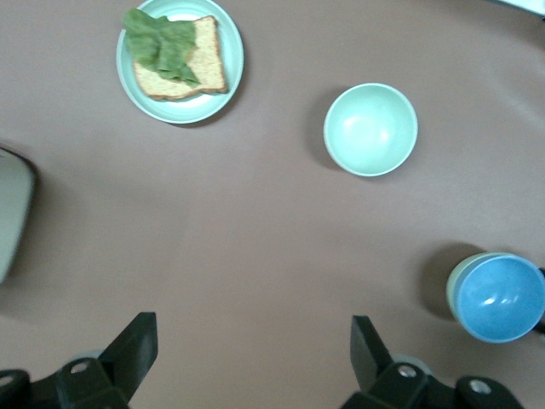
Report the depth value at the green bowl near (x=451, y=285).
51.0 centimetres

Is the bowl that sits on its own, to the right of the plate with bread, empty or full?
That bowl is empty.

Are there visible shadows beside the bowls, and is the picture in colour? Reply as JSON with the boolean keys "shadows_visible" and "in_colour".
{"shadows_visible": true, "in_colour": true}

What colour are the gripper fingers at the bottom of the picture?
The gripper fingers are black.

